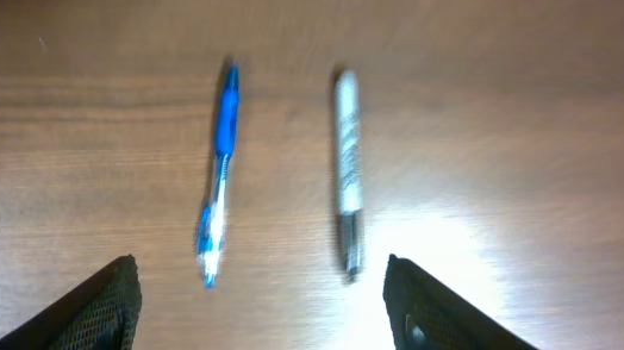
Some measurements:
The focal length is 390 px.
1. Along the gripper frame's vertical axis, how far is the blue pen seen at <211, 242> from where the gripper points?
97 millimetres down
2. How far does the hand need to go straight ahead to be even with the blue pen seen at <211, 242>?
127 millimetres
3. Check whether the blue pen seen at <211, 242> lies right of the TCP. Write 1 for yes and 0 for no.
0
